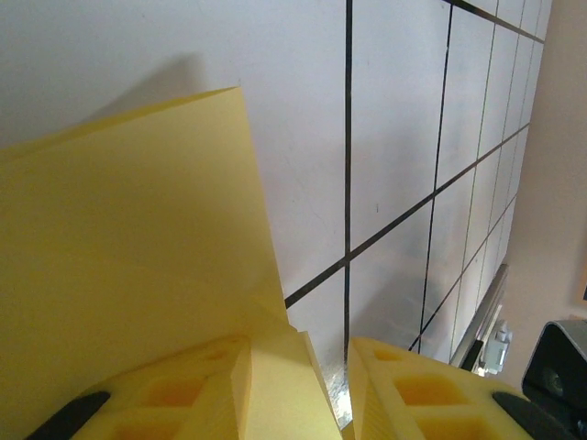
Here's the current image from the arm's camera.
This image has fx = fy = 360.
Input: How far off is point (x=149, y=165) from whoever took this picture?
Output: Around 2.6 inches.
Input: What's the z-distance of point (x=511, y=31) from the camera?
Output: Around 11.7 inches.
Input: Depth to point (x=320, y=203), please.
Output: About 4.7 inches from the camera.
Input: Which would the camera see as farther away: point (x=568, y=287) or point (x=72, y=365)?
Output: My answer is point (x=568, y=287).
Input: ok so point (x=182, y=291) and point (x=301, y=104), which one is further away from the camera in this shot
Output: That would be point (x=301, y=104).
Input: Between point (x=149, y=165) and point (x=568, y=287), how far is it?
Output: About 28.0 inches, straight-line.
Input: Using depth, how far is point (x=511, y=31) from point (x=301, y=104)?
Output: About 11.5 inches apart.
